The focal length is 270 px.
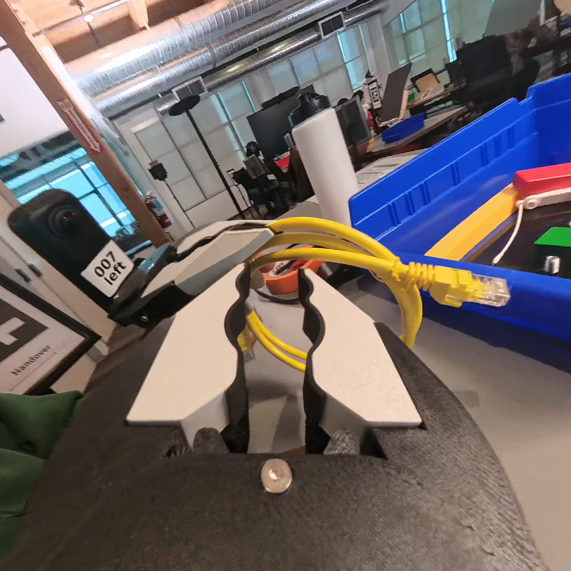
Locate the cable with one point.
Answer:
(337, 249)

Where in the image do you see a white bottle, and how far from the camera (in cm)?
[323, 167], 43.3 cm

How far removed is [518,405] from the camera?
15.1cm

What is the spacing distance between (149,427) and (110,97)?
18.819 ft

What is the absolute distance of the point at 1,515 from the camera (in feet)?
0.60

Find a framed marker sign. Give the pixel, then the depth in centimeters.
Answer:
(0, 325), 50.4 centimeters

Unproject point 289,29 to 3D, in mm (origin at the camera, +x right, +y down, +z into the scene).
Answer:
(60, -4624, 4970)

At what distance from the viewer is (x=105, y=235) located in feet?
0.70

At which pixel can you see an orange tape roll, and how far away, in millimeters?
[285, 277], 366 millimeters

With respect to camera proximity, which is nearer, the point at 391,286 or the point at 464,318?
the point at 391,286

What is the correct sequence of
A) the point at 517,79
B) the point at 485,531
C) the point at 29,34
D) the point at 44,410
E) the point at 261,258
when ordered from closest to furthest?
the point at 485,531
the point at 261,258
the point at 44,410
the point at 29,34
the point at 517,79

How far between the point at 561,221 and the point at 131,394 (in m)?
0.36

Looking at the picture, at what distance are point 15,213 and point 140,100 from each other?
575.1cm

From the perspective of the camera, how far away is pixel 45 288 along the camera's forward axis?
2.83 m

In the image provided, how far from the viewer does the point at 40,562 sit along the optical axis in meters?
0.04

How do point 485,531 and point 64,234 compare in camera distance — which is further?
point 64,234

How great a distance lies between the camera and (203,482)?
0.157ft

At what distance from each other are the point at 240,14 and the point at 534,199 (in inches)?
214.56

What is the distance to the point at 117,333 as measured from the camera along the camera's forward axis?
3465mm

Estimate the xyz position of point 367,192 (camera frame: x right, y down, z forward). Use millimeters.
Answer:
(80, -91, 269)

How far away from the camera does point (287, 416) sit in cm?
20.8
